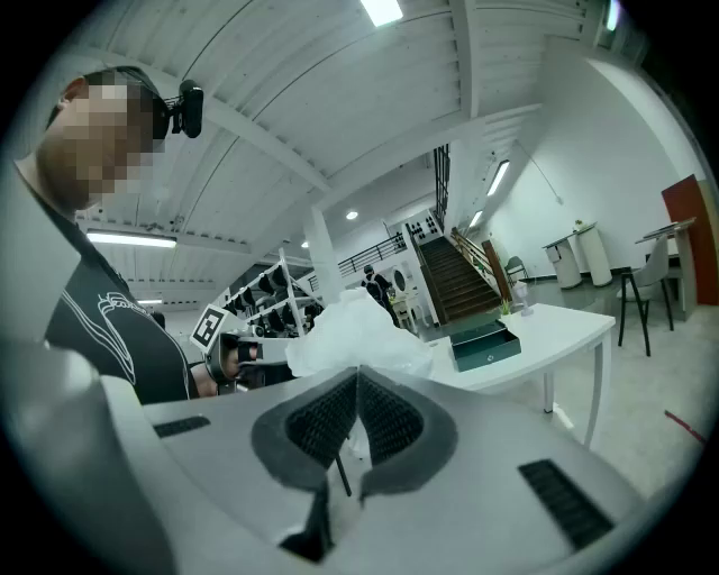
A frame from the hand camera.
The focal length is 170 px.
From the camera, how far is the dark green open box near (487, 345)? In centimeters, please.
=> Somewhere near 56.5 centimeters.
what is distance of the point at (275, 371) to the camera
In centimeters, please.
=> Close to 21.3 centimeters.
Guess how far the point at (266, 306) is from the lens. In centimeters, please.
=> Somewhere near 202.0 centimeters.
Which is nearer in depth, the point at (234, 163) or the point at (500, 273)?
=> Looks like the point at (234, 163).
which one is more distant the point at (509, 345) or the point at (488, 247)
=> The point at (488, 247), by depth.
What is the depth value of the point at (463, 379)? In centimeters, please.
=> It's about 46.5 centimeters away.
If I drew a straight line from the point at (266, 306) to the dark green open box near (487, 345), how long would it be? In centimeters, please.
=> approx 224.5 centimeters
